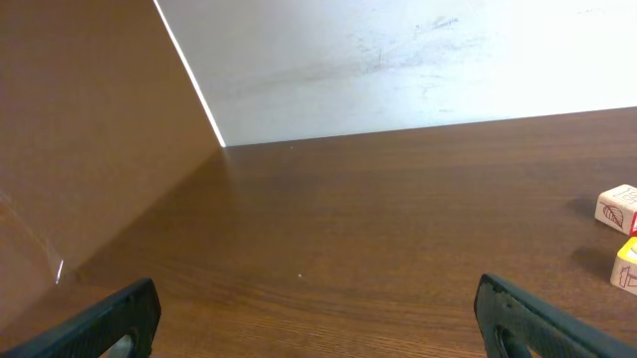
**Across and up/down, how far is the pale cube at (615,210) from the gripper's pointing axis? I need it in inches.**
Go 10.6 in right and 3.2 in down.

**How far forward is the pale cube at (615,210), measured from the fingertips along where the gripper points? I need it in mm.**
Around 179 mm forward.

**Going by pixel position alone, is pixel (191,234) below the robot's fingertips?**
No.

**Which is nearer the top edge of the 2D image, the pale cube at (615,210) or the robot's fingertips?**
The pale cube at (615,210) is nearer the top of the 2D image than the robot's fingertips.

